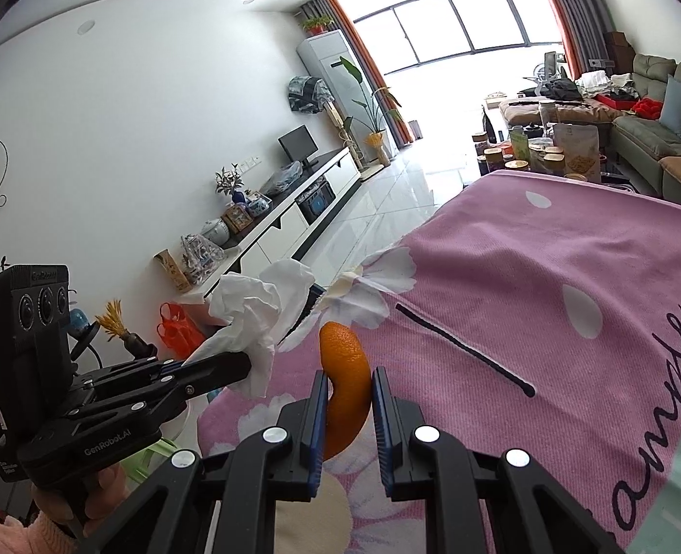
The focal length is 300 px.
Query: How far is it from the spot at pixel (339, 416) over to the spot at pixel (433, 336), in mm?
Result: around 102 mm
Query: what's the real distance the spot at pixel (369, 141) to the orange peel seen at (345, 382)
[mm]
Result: around 3269 mm
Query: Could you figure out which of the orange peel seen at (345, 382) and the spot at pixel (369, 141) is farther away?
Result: the spot at pixel (369, 141)
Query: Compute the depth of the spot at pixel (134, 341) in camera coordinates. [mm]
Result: around 1207 mm
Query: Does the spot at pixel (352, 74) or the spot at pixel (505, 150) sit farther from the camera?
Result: the spot at pixel (352, 74)
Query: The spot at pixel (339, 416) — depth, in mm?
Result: around 106 mm
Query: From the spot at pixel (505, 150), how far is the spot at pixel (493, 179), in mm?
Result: around 867 mm
